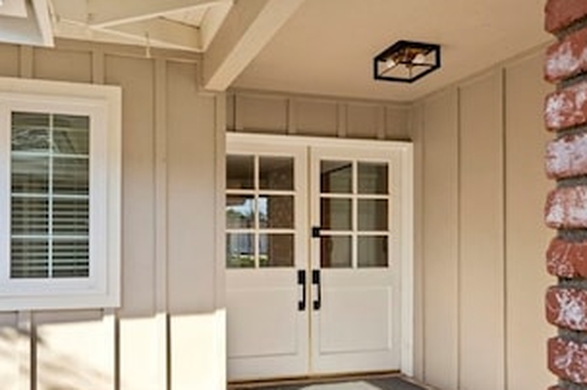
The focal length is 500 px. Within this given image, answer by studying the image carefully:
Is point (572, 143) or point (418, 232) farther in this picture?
point (418, 232)

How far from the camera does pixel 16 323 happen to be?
2.85 metres

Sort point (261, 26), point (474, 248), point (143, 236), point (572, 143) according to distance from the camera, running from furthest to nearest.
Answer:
point (474, 248) → point (143, 236) → point (261, 26) → point (572, 143)

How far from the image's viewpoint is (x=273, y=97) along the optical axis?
14.6 ft

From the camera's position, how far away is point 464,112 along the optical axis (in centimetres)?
436

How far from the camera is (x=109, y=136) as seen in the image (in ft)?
10.7

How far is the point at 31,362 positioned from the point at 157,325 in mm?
845

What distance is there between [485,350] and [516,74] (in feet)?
6.65

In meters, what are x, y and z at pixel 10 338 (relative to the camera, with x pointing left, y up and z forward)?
(1.81, -0.92, 2.82)

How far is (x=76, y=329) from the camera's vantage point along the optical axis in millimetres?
3008

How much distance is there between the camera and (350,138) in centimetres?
467

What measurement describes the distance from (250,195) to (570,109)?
3.52 meters

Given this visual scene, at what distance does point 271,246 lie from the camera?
14.3ft

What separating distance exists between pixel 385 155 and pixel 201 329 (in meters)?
2.45

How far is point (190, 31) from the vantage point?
137 inches

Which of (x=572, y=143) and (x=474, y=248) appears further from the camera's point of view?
(x=474, y=248)

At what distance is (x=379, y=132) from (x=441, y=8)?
68.2 inches

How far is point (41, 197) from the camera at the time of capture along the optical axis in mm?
3081

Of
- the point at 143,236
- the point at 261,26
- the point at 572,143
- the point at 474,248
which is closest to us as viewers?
the point at 572,143

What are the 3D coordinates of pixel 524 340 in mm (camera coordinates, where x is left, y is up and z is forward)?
(-1579, -1060, 3723)

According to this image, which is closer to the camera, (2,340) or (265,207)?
(2,340)

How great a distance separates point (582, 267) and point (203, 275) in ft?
9.33

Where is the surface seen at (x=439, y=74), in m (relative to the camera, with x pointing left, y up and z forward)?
(-1.06, 0.89, 4.23)
